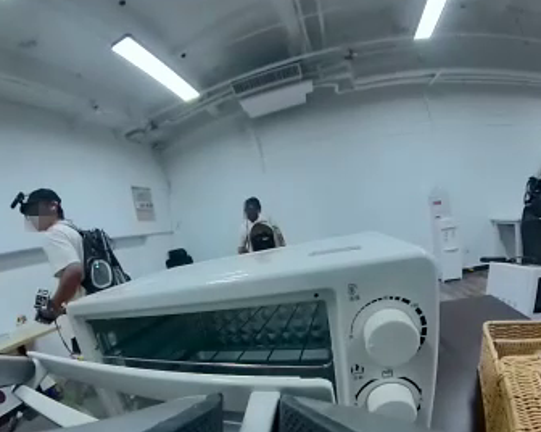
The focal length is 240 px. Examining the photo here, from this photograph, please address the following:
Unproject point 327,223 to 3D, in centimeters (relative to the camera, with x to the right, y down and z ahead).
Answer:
(83.0, 9.0, 355.4)

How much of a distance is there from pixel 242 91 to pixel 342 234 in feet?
7.737

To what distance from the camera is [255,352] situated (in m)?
0.410

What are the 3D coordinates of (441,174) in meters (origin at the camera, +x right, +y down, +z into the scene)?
(2.378, -0.674, 3.142)

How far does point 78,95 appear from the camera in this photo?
237.0cm

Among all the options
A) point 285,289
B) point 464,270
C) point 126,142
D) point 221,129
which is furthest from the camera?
point 221,129

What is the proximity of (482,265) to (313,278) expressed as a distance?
415.2 centimetres

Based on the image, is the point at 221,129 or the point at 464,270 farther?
the point at 221,129

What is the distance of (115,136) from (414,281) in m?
4.095

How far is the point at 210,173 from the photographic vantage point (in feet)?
13.406

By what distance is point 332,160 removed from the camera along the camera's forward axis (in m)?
3.562

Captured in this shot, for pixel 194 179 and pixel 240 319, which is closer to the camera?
pixel 240 319

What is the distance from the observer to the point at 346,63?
2.953m

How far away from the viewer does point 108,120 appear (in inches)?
117.71

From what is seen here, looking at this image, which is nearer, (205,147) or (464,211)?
(464,211)

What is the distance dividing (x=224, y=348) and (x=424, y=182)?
3641 mm

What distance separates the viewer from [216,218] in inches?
159.33

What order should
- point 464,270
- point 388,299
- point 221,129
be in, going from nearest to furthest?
1. point 388,299
2. point 464,270
3. point 221,129

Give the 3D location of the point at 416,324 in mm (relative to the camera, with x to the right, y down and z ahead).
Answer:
(103, 70, 144)

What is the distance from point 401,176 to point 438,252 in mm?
1163

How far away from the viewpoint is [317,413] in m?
0.070

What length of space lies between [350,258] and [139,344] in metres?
0.353

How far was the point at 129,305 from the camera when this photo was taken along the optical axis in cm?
21.8
